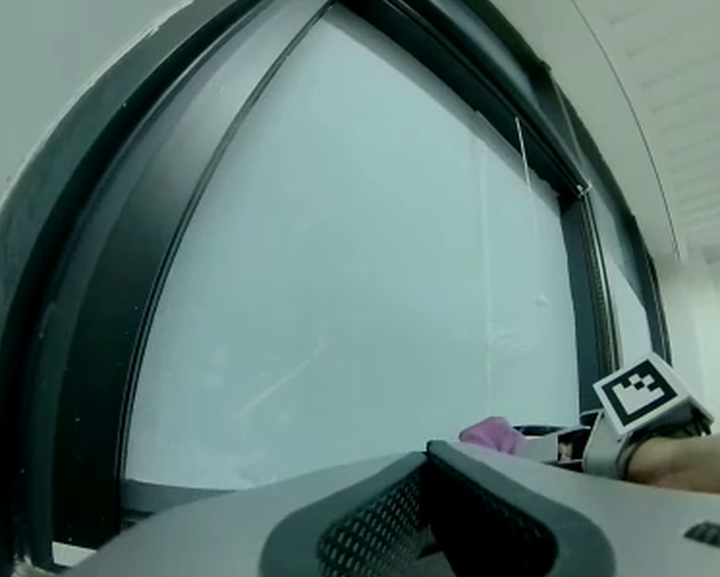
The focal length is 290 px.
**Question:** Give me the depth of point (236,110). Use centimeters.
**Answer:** 20 cm

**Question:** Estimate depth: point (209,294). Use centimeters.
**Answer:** 24 cm

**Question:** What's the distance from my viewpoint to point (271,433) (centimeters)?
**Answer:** 23 cm

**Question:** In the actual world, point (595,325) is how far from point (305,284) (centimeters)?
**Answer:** 67 cm

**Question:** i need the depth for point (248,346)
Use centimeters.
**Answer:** 24 cm

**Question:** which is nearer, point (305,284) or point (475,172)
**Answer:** point (305,284)

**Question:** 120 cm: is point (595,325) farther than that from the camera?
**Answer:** no

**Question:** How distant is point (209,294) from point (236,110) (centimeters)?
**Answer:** 14 cm

